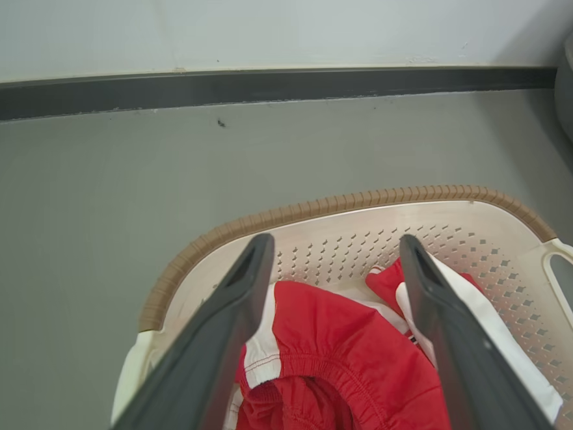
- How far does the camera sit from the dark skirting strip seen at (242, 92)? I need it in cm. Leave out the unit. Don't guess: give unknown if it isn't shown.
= 43.2
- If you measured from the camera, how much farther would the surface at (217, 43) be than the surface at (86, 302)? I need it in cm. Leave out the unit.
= 5.4
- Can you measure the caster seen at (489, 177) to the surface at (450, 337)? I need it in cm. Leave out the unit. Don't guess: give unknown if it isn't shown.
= unknown
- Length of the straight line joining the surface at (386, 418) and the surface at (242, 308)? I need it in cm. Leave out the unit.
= 18.6
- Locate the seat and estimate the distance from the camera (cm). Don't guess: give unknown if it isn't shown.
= unknown
